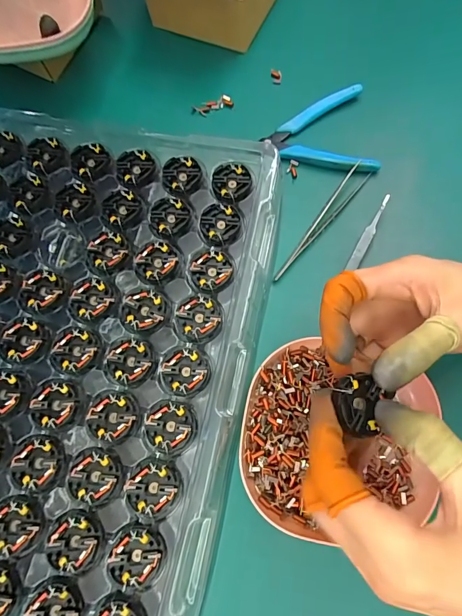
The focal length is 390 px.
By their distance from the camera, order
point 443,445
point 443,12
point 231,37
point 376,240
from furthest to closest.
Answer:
point 443,12, point 231,37, point 376,240, point 443,445

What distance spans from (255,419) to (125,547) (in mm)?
111

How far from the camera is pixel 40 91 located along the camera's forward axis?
0.44 metres

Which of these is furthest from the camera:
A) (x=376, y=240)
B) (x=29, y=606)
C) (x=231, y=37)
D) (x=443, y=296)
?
(x=231, y=37)

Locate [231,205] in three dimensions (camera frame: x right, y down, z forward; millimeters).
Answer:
(3, -78, 304)

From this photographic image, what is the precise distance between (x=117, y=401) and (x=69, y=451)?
4.4cm

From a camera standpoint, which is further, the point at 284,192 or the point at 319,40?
the point at 319,40

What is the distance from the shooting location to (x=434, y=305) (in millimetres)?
206

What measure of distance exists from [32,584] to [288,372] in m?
0.20

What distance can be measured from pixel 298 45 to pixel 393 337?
50.2 cm

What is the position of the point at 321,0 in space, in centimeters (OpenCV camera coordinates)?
(12.4, -40.4, 51.8)

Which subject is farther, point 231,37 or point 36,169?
point 231,37

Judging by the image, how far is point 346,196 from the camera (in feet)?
1.13

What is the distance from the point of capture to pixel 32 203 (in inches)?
13.11

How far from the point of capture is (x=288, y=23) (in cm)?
53.6

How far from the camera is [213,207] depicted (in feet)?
1.01

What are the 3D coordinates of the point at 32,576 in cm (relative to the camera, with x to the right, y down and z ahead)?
(-11.9, 16.4, 24.5)

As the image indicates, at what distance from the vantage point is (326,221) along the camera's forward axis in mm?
339

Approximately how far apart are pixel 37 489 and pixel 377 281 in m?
0.24

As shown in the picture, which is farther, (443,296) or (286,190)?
(286,190)

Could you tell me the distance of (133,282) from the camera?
0.30 meters

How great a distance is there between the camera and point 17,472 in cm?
26.4

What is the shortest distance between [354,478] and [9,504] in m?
0.22
